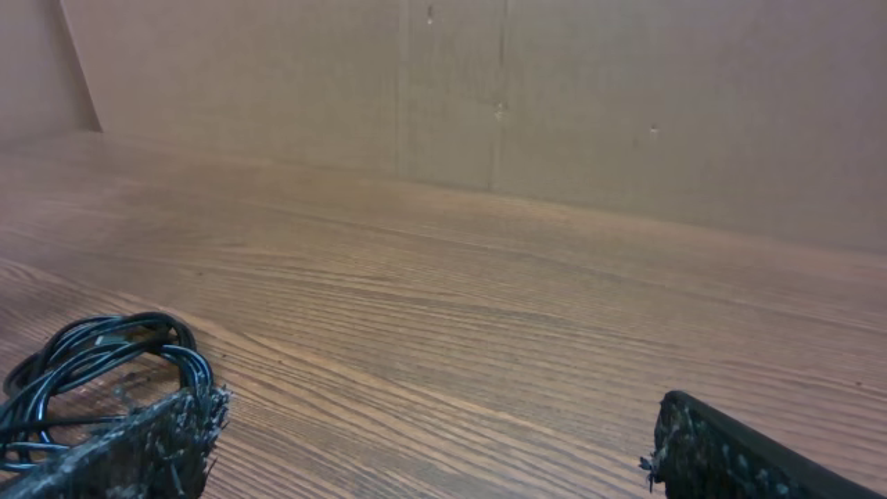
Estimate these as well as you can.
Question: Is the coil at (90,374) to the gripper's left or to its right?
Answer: Confirmed: left.

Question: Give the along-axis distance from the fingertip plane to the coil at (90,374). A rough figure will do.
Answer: That'd be 16 cm.

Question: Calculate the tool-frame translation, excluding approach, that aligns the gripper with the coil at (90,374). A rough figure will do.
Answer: Move the gripper 23 cm to the left and 13 cm down.

